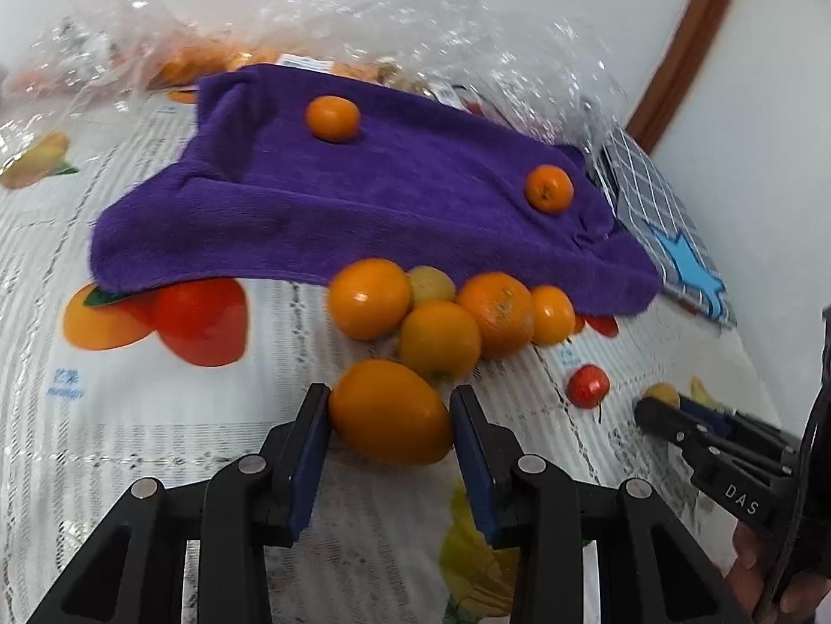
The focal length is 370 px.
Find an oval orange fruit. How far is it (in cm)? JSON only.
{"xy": [391, 412], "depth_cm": 10.2}
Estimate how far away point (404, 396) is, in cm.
10.5
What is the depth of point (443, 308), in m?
0.15
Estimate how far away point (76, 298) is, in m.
0.12
